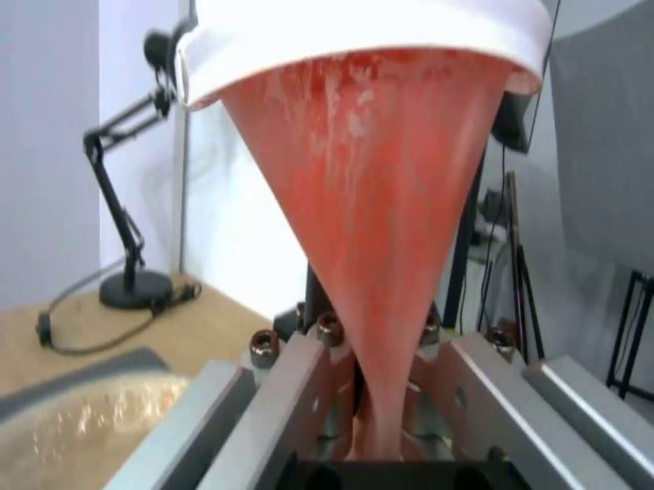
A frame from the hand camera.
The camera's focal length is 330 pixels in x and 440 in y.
Measured from the camera, the point at (624,79) is 108 cm away.
Along the camera's viewing axis, the point at (152,420) is 37 cm out.
Along the camera's viewing axis, the point at (584,164) is 136 cm out.
Of the point at (58,418) and the point at (57,152), the one with the larger depth is the point at (57,152).
Measured from the camera, the point at (270,262) is 75 cm away.
The point at (126,399) sits 38 cm from the camera.
